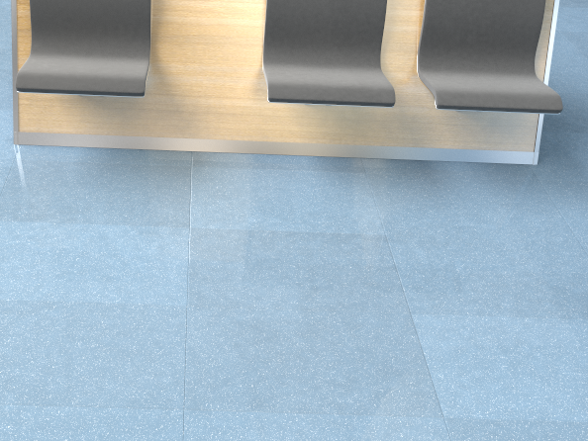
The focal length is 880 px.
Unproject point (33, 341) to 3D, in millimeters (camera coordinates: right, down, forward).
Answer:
(-796, 369, 2608)

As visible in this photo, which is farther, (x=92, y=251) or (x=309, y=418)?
(x=92, y=251)

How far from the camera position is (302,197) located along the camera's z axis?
3544 millimetres

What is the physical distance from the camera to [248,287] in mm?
2969

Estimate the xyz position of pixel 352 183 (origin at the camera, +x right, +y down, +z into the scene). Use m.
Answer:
(0.24, -0.15, 3.68)

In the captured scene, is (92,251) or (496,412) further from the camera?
(92,251)

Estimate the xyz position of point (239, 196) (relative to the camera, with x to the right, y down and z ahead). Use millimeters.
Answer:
(-220, -96, 3504)

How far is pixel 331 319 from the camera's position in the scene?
2.86m

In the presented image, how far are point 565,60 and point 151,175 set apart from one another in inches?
107

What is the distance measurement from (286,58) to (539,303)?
1451 mm

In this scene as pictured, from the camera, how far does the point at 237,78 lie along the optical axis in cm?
377

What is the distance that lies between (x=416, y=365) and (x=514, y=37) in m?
1.72

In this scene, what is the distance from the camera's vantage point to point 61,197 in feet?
11.0

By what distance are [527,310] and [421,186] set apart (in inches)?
34.3

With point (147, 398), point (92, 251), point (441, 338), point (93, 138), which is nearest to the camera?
point (147, 398)

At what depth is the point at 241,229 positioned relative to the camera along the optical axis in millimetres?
3285

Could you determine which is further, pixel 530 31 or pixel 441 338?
pixel 530 31

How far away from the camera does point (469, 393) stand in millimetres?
2618

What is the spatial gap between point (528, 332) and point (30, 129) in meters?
2.18

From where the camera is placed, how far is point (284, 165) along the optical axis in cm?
377

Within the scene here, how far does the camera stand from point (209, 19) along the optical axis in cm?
371

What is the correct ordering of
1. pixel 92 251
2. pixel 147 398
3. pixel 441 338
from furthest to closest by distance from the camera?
pixel 92 251
pixel 441 338
pixel 147 398

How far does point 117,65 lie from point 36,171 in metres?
0.54
